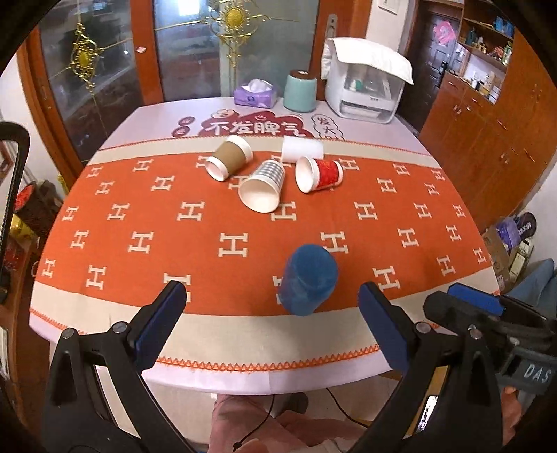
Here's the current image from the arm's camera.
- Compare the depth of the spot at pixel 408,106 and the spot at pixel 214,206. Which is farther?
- The spot at pixel 408,106
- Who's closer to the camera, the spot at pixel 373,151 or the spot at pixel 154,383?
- The spot at pixel 154,383
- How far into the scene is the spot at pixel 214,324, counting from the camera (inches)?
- 10.8 inches
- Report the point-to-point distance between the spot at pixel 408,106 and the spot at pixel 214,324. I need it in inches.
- 150.5 inches
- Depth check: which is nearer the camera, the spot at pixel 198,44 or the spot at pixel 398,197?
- The spot at pixel 398,197
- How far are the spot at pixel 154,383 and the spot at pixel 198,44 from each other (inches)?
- 39.1 inches
